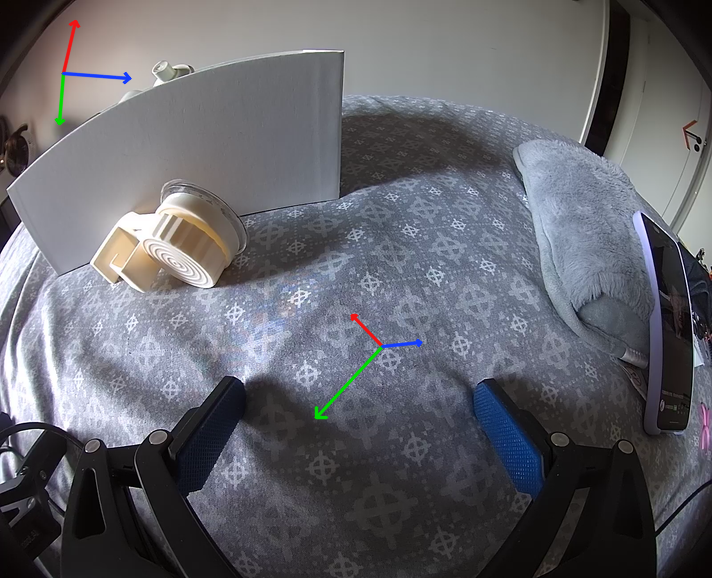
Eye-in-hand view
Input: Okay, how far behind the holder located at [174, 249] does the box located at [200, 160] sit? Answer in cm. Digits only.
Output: 3.0
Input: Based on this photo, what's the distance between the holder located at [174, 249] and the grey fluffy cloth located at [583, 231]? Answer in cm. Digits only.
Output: 21.5
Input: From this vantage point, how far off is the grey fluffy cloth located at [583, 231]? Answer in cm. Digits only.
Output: 11.4
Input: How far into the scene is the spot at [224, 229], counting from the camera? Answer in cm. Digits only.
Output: 12.0
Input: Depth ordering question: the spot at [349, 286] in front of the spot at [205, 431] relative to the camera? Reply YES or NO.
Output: NO
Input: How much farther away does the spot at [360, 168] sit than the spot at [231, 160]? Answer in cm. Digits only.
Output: 6.9
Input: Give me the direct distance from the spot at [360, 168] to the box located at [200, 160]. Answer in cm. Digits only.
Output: 12.9
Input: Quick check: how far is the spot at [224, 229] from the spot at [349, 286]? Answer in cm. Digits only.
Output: 6.9
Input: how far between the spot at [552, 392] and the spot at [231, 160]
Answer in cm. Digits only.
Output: 22.0
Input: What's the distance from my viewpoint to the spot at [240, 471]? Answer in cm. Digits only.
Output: 8.3
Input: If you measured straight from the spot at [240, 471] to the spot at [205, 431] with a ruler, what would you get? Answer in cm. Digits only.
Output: 2.7
